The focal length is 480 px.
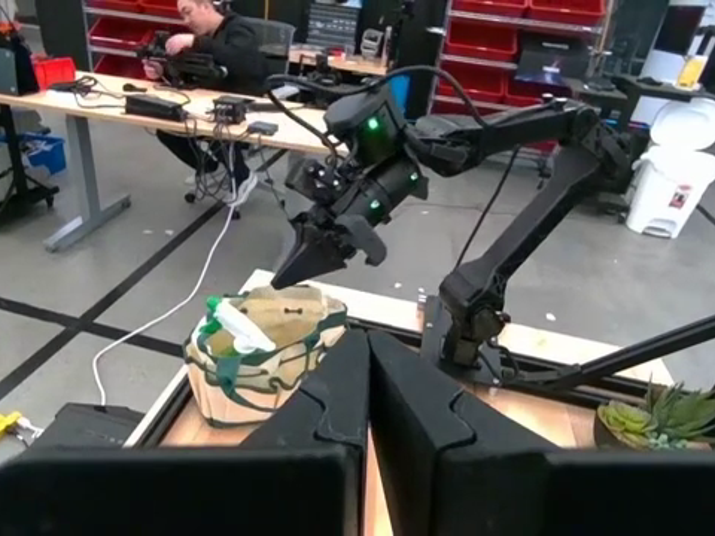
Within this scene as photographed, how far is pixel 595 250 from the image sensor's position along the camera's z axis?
11.065 feet

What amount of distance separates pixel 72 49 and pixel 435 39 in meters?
2.992

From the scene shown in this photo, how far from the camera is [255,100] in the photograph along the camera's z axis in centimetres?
243.8

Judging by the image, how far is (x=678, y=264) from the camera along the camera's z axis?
3.353m

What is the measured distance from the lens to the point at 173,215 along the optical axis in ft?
9.811

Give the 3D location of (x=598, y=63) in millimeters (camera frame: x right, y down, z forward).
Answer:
(1931, -1655, 4026)

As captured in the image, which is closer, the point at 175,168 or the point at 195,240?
the point at 195,240

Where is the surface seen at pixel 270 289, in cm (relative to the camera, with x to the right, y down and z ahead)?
(-12.2, 3.0, 65.9)

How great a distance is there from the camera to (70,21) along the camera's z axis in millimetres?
3425

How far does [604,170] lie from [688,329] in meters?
0.244

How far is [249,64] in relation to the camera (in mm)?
2493

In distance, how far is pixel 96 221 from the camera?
2746 millimetres

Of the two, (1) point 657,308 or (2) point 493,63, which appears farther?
(2) point 493,63

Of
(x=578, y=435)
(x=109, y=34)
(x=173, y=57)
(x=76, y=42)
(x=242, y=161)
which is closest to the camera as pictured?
(x=578, y=435)

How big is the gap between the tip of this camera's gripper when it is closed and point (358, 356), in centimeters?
2.1

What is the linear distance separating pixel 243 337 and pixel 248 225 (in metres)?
2.505

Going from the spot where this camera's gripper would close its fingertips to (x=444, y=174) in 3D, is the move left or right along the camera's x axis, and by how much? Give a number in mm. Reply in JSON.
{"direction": "right", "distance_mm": 96}

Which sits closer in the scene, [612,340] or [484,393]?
[484,393]

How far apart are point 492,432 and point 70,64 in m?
2.941

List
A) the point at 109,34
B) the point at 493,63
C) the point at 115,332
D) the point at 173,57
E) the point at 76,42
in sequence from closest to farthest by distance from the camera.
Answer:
the point at 115,332, the point at 173,57, the point at 76,42, the point at 493,63, the point at 109,34

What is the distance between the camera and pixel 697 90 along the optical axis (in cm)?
349.0

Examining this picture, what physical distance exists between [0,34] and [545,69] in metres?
3.812

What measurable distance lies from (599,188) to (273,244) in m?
2.305

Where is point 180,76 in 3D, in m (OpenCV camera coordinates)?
(-0.916, -0.990, 2.432)

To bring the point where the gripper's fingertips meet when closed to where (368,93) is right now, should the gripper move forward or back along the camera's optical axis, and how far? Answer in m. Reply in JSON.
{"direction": "forward", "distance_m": 0.410}

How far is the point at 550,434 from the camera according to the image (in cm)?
69.6

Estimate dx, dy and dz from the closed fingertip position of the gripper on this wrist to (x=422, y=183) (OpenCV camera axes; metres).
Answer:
(0.073, -0.120, 0.471)
